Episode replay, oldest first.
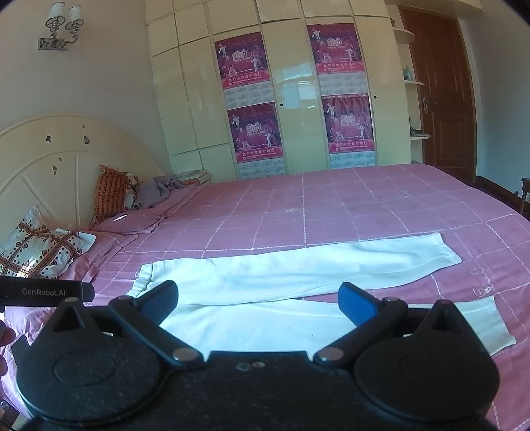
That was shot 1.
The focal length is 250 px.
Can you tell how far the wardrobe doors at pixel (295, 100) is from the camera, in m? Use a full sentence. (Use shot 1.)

The estimated depth of the wardrobe doors at pixel (295, 100) from the camera is 1.75 meters.

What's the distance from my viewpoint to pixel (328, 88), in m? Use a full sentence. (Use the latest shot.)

The camera sees pixel (328, 88) at a depth of 1.68 meters.

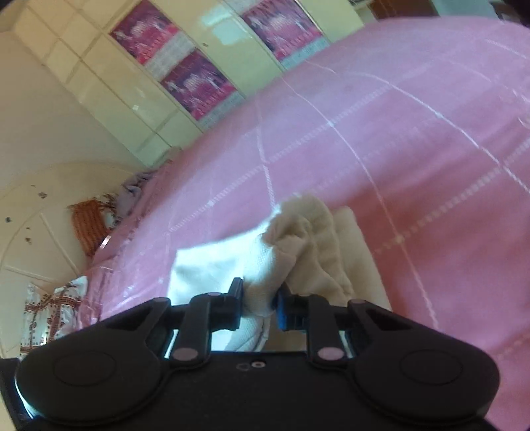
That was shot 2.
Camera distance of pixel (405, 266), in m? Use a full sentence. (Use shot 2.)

Along the camera's viewing axis, pixel (405, 266) is 0.19 meters out.

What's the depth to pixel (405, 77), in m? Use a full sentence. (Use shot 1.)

The scene depth at pixel (405, 77) is 1.69 meters.

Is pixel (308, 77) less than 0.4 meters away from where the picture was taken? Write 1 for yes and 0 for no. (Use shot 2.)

0

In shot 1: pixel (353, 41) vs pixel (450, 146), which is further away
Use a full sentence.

Of pixel (353, 41) and pixel (450, 146), the one farther from the camera is pixel (450, 146).

